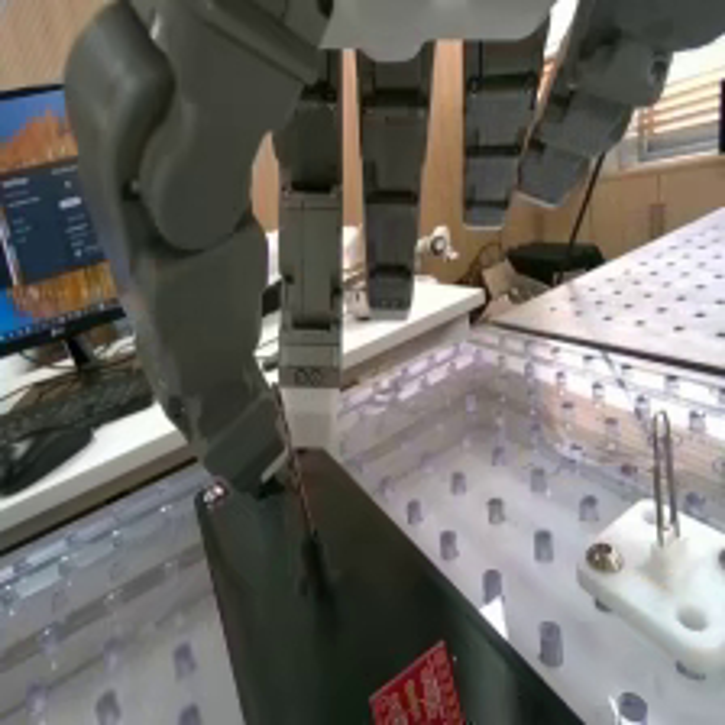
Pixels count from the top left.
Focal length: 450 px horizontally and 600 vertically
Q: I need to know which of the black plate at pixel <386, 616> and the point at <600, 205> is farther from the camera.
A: The point at <600, 205>
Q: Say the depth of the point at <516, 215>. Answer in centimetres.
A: 320.2 cm
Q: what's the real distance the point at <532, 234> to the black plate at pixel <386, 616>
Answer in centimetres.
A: 326.2 cm
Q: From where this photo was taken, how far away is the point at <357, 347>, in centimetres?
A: 64.9 cm
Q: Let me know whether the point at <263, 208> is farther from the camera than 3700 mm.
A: No
